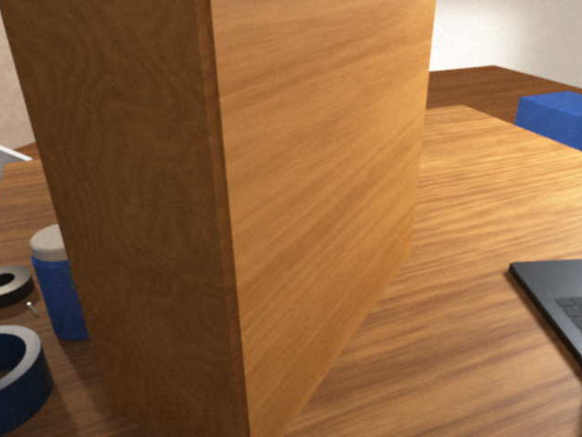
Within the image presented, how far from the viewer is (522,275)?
0.62 meters

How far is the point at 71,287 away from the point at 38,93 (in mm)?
253

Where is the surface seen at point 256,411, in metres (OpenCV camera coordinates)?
(-0.026, 0.148, 0.387)

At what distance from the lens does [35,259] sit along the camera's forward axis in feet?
1.71

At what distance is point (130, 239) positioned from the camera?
13.65 inches

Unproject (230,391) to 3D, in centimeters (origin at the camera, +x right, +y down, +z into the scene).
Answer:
(-4.3, 12.3, 36.2)

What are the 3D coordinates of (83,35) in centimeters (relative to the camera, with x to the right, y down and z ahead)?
(-11.6, -10.2, 28.8)

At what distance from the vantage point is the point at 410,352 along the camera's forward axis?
52.7cm

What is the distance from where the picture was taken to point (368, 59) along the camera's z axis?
421mm

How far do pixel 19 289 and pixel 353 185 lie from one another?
1.427ft

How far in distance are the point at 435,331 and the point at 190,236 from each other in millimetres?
349

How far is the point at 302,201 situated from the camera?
0.37m

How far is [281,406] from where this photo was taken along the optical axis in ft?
1.39

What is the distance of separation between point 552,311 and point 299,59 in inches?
16.95

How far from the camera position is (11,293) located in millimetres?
619

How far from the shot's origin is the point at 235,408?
0.37m
